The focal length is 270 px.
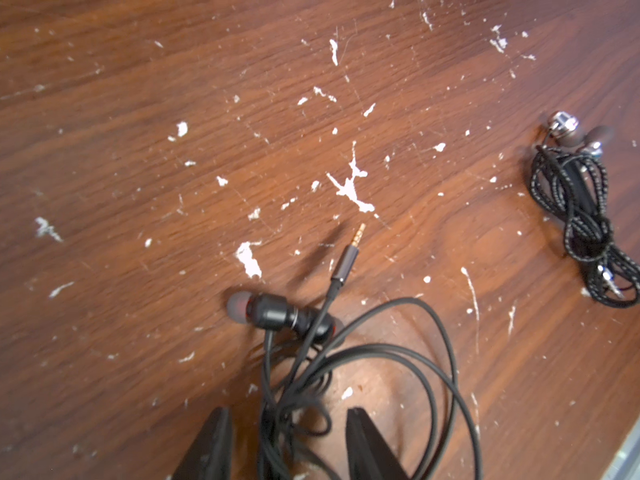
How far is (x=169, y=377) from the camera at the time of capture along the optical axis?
88 mm

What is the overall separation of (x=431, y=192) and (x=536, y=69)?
12.5cm

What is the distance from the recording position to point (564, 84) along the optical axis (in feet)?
0.670

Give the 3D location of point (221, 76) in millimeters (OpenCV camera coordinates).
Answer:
(-43, -66, 118)

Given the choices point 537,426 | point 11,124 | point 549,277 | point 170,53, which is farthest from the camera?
point 549,277

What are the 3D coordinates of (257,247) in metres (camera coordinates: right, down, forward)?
(-0.026, 0.003, 0.108)

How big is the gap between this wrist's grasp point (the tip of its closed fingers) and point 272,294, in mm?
40

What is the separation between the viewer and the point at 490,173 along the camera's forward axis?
164 mm

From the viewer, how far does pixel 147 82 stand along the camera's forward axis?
106 mm

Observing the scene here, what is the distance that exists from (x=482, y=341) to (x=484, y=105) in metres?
0.126

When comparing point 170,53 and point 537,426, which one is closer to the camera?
point 170,53

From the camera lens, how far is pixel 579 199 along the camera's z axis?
0.169 meters

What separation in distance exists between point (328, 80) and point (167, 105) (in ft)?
0.248

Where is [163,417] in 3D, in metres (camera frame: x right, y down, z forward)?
(-0.054, 0.058, 0.085)

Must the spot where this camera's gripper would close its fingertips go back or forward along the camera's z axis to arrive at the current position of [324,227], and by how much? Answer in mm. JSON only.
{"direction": "forward", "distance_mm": 30}

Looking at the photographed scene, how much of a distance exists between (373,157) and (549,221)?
0.120 metres

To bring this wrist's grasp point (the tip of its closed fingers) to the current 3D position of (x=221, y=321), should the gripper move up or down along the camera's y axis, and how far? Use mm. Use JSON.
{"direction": "up", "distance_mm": 29}

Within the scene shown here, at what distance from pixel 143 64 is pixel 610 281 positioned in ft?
0.872

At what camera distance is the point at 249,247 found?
0.107 m

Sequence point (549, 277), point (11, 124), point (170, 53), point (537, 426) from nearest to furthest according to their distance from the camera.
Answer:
point (11, 124), point (170, 53), point (537, 426), point (549, 277)

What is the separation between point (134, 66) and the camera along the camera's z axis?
10.5 cm

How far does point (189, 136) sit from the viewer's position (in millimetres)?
108

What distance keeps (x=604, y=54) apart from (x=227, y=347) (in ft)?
1.051

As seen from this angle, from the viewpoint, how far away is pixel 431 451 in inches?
4.60

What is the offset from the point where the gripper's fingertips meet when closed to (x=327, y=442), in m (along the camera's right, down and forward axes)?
(0.011, 0.018, 0.012)

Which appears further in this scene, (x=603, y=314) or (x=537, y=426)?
(x=603, y=314)

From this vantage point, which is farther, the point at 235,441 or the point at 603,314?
the point at 603,314
